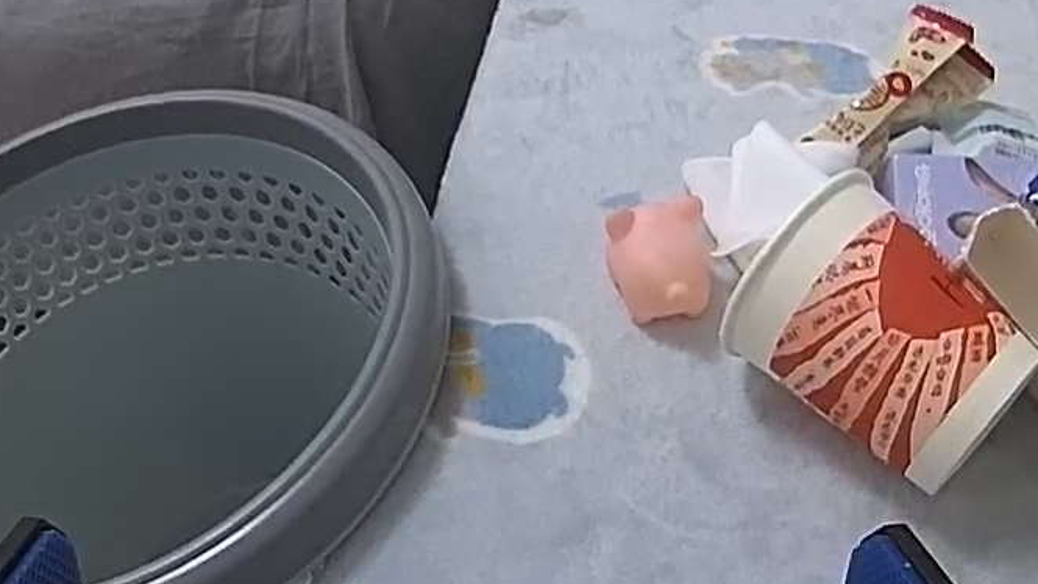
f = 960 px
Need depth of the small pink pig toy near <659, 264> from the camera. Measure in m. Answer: 0.313
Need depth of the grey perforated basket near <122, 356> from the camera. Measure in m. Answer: 0.483
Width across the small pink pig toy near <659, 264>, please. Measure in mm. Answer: 37
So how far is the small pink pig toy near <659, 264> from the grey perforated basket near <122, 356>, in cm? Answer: 30.3
